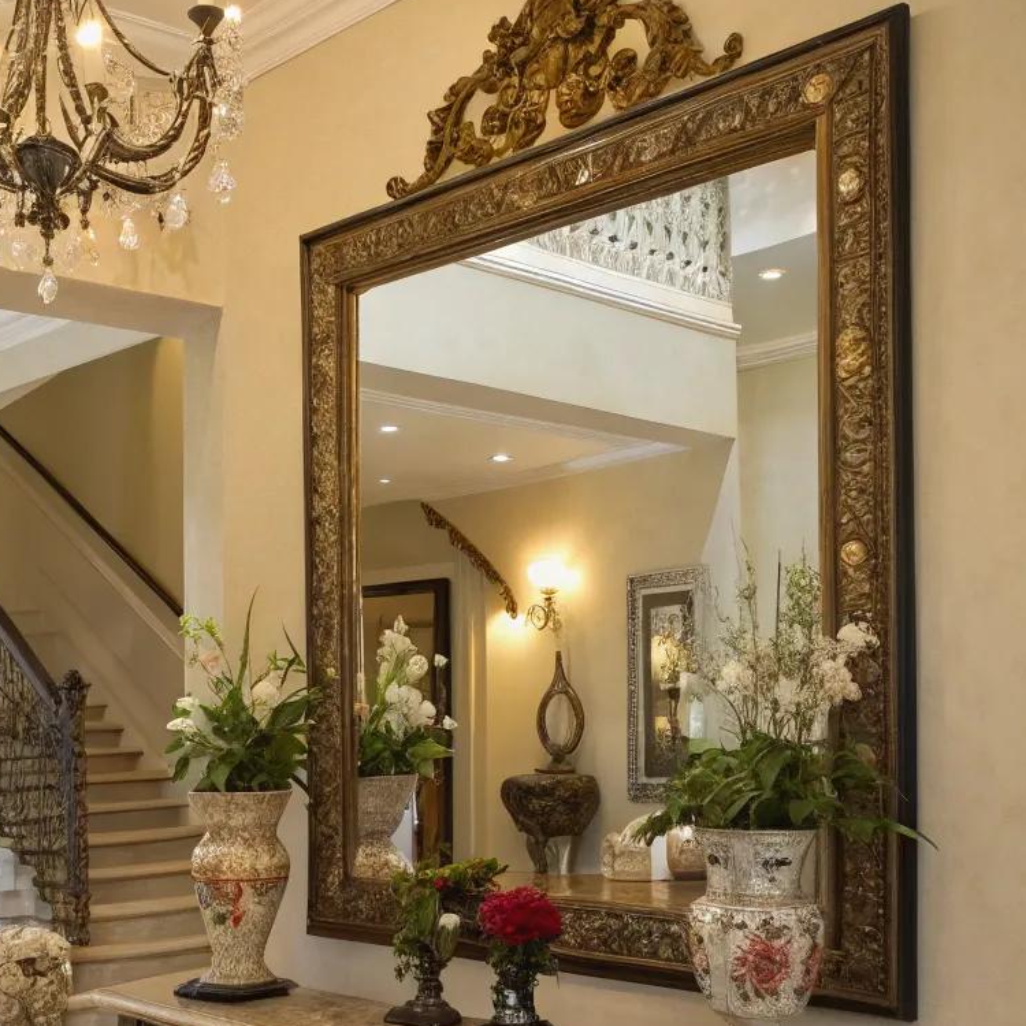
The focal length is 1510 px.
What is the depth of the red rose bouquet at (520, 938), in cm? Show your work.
Edges: (520, 885), (520, 979)
True size: about 17.2 cm
Size in the image = 979 - 885 = 94 px
Depth = focal length * true size / size in the image = 1510 * 17.2 / 94 = 276.3 cm
